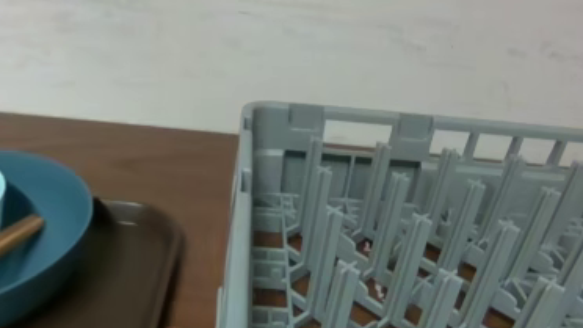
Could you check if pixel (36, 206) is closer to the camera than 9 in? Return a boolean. False
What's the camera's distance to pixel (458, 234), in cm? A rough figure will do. 41 cm
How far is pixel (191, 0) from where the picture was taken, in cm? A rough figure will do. 56 cm
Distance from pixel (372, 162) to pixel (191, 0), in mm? 273 mm
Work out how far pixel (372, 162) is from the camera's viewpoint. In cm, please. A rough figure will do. 45 cm
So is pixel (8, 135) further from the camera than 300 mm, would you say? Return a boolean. True
